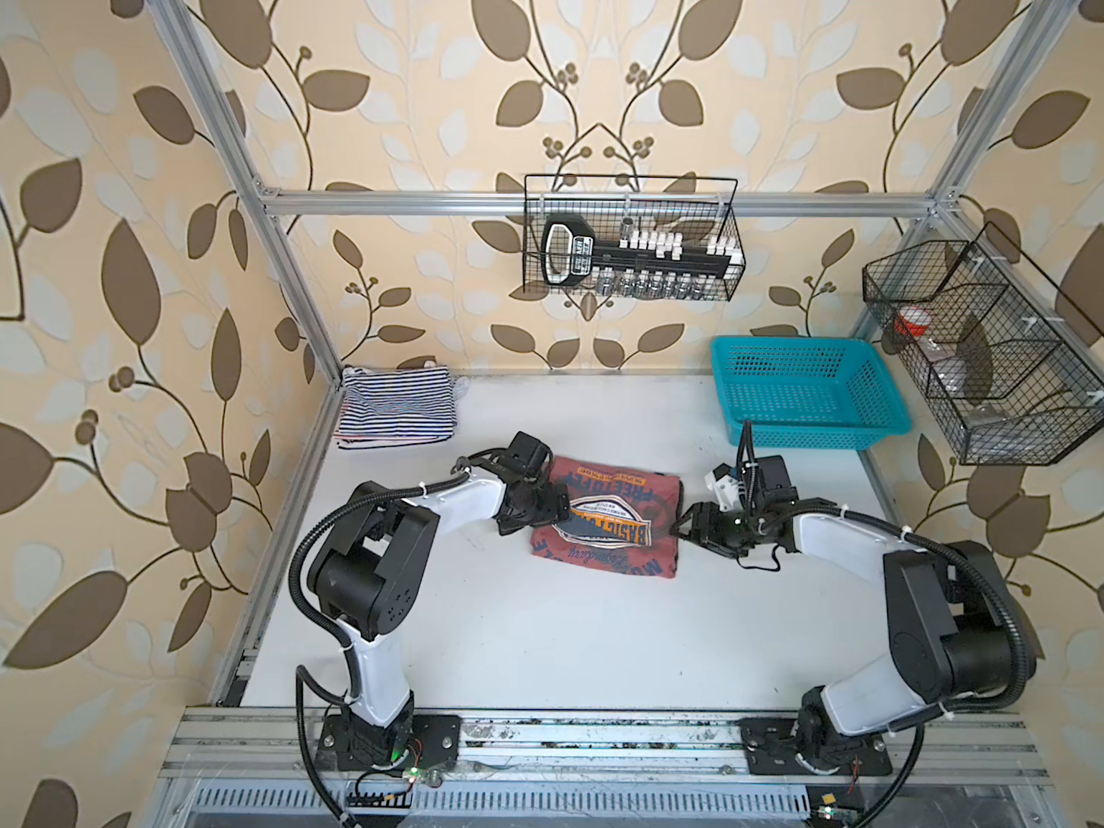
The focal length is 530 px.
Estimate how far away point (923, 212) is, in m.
0.94
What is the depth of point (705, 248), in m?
0.84
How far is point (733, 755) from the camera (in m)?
0.76
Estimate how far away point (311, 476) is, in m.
1.08
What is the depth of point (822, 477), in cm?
105.9
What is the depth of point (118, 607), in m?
0.67
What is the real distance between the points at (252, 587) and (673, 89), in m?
1.10
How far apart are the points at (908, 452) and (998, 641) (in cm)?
64.9
